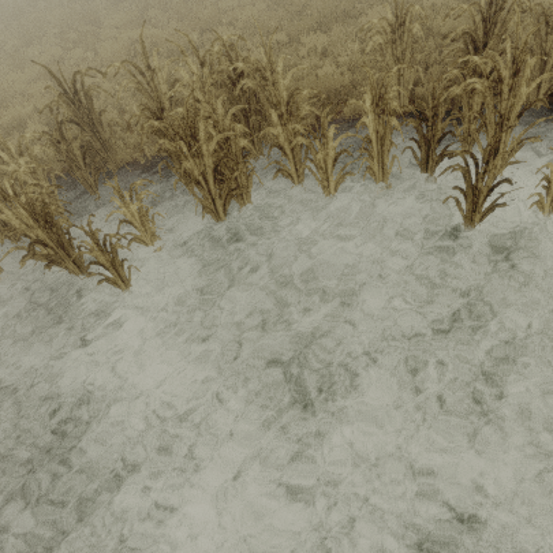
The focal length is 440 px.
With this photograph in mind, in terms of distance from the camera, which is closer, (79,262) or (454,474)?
(454,474)

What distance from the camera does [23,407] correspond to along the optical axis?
15.7 feet

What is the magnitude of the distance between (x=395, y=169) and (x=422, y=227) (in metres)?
1.16

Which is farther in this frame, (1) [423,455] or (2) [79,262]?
(2) [79,262]

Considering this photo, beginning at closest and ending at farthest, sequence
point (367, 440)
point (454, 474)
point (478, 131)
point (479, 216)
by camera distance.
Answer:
1. point (454, 474)
2. point (367, 440)
3. point (479, 216)
4. point (478, 131)

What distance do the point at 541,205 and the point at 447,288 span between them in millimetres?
1404

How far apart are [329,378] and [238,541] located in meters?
1.56

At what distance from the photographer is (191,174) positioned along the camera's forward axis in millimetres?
5370

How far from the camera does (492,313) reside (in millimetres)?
4521

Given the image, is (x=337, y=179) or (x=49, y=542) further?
(x=337, y=179)

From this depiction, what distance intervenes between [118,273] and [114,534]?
2675 millimetres

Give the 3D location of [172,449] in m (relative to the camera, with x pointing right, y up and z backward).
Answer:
(-0.97, -1.60, -4.22)

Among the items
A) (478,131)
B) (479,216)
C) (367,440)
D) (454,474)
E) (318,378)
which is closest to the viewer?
(454,474)

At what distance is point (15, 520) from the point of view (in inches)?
159

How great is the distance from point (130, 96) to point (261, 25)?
3.40 metres

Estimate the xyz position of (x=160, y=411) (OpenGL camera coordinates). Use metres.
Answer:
(-1.17, -1.34, -4.49)

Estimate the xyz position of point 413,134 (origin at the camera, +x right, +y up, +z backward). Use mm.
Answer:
(2032, 2134, -6414)

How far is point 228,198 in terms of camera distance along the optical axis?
5.67 meters

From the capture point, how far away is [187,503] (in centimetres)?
391

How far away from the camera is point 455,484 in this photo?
12.0 ft

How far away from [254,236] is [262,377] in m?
2.02

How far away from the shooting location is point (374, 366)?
14.4 feet

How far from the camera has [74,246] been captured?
586 cm
